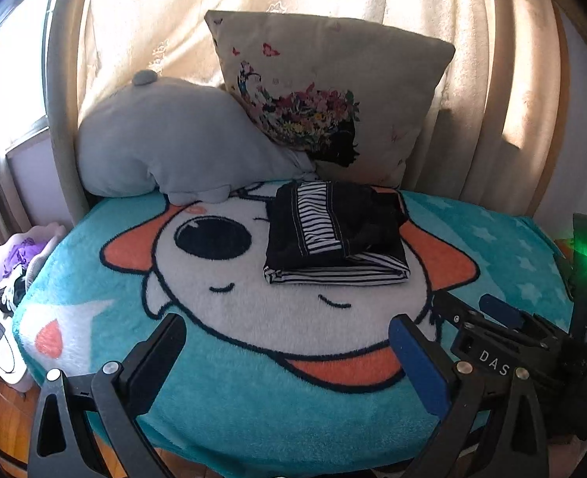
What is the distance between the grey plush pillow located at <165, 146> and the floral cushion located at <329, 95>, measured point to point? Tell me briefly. Best guess: 25.4 cm.
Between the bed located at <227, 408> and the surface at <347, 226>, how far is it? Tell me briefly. The distance is about 20.7 cm.
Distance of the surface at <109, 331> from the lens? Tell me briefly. That's 17.7 cm.
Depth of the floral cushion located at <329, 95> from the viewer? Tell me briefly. Its depth is about 29.3 cm.
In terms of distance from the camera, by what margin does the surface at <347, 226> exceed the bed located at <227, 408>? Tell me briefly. It's 10.5 cm deeper.
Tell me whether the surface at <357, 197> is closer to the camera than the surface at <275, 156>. Yes
